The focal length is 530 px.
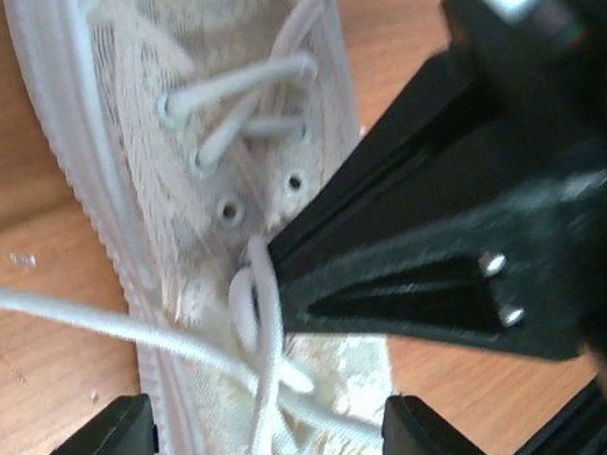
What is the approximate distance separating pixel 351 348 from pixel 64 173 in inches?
3.94

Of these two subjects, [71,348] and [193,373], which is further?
[71,348]

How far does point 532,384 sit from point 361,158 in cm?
25.7

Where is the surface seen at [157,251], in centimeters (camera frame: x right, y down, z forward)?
(-3.6, 0.6, 13.0)

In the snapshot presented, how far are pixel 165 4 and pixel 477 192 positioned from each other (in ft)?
0.332

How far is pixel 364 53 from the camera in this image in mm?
233

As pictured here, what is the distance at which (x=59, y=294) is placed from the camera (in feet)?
0.535

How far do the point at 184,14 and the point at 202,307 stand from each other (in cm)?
8.3

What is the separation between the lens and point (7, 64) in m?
0.152

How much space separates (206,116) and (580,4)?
0.285 feet

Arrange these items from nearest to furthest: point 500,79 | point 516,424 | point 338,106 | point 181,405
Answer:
point 500,79 < point 181,405 < point 338,106 < point 516,424

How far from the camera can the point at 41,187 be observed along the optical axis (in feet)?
0.521

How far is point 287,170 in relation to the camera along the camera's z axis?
157 mm

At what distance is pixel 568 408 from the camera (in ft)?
1.156

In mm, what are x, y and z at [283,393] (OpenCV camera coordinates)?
(-5, 42, 135)

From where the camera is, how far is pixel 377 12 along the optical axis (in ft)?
0.777

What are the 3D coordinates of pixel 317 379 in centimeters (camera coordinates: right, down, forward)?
(0.4, 4.3, 15.2)

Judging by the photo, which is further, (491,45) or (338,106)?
(338,106)

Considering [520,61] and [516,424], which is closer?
[520,61]

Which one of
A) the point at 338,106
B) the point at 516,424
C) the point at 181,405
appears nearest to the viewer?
the point at 181,405

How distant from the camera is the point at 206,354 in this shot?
0.129 metres

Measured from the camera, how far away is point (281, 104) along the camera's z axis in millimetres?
154

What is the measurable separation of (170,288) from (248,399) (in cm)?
3.5
